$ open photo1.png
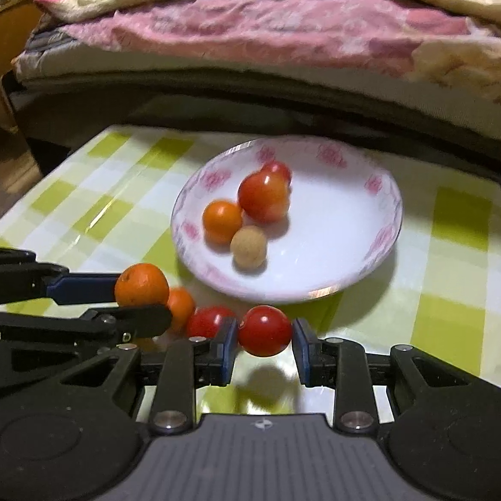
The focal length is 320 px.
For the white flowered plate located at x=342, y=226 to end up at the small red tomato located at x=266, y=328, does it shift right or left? left
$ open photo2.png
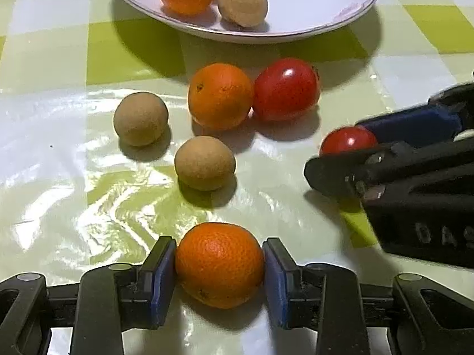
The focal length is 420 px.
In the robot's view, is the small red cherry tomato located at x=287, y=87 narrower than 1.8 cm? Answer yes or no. no
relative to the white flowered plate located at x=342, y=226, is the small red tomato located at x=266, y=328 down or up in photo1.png down
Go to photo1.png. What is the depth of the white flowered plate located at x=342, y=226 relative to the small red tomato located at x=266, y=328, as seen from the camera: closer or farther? farther
